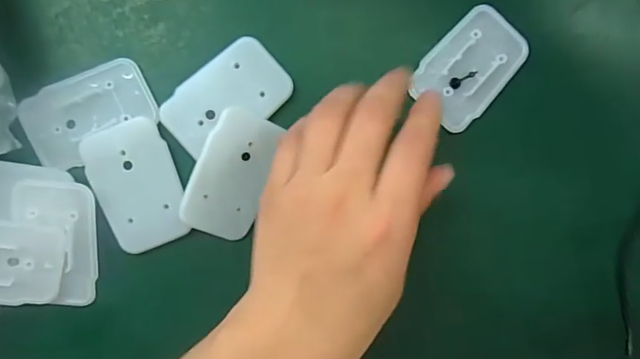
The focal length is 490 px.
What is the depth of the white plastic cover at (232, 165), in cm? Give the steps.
Opposite edges: (251, 112), (208, 233)
Real size ≈ 7.1 cm
Size in pixels = sqrt((251 - 208)^2 + (233 - 112)^2) = 128 px
Distance = focal length * real size / size in pixels = 490 * 7.1 / 128 = 27.2 cm
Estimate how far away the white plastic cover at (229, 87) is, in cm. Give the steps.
Opposite edges: (176, 139), (275, 59)
Real size ≈ 7.0 cm
Size in pixels = sqrt((275 - 176)^2 + (139 - 59)^2) = 127 px
Distance = focal length * real size / size in pixels = 490 * 7.0 / 127 = 27.0 cm
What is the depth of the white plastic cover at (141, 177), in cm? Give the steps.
Opposite edges: (115, 124), (162, 245)
Real size ≈ 7.1 cm
Size in pixels = sqrt((162 - 115)^2 + (245 - 124)^2) = 130 px
Distance = focal length * real size / size in pixels = 490 * 7.1 / 130 = 26.8 cm
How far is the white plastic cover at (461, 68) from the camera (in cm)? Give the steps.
Opposite edges: (497, 11), (414, 99)
Real size ≈ 7.0 cm
Size in pixels = sqrt((497 - 414)^2 + (99 - 11)^2) = 121 px
Distance = focal length * real size / size in pixels = 490 * 7.0 / 121 = 28.3 cm
